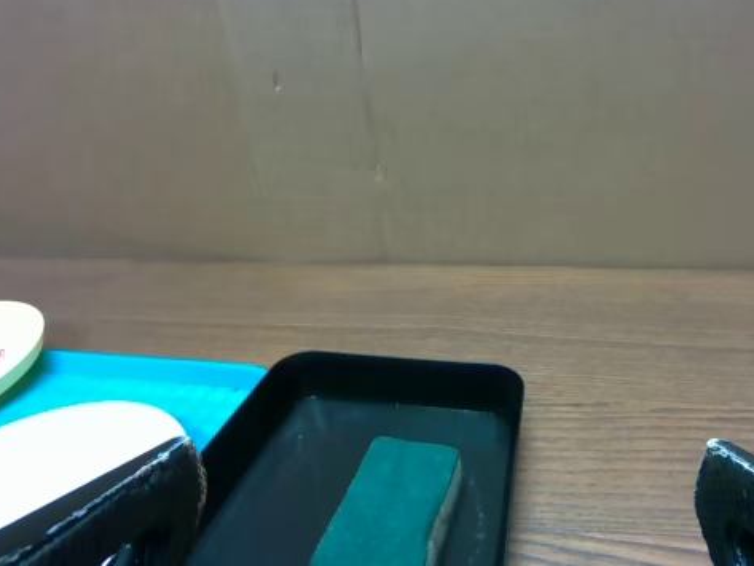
[INFO] left/right shift for the green sponge: Left: 0.03 m
[INFO] gripper tip distance to the tray at pixel (x=332, y=399): 0.33 m
[INFO] Vertical direction from the gripper axis to the green sponge in wrist view: Down
